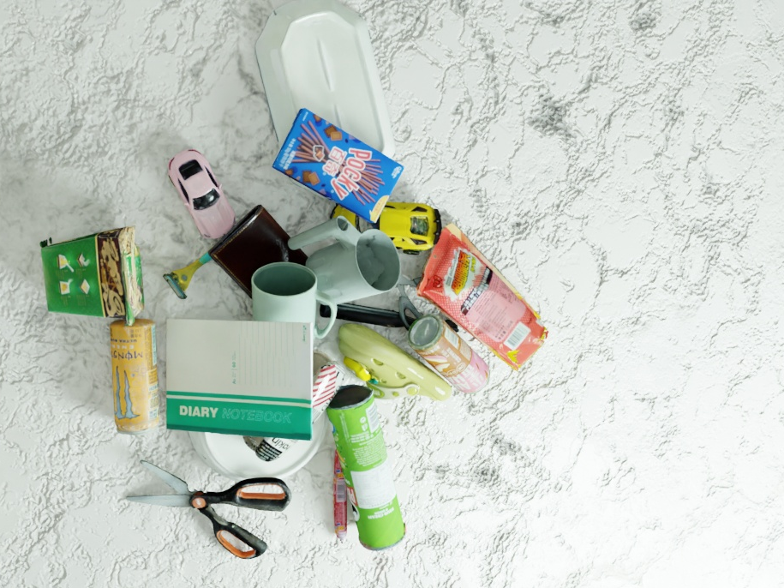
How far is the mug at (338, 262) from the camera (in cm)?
103.0
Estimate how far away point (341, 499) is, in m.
1.13
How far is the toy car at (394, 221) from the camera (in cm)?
108.0
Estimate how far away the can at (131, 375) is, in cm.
102.6
